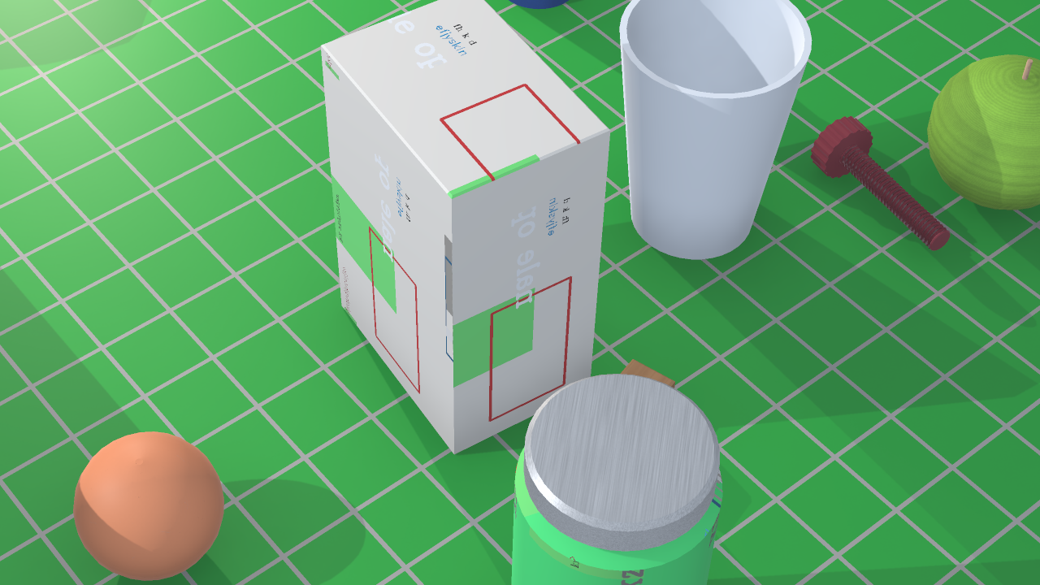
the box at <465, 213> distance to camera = 640 millimetres.
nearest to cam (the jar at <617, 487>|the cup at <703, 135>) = The jar.
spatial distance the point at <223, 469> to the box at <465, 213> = 173 millimetres.
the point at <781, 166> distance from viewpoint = 862 millimetres.
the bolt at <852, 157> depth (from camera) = 841 millimetres.
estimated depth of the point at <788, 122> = 883 millimetres.
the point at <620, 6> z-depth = 939 millimetres.
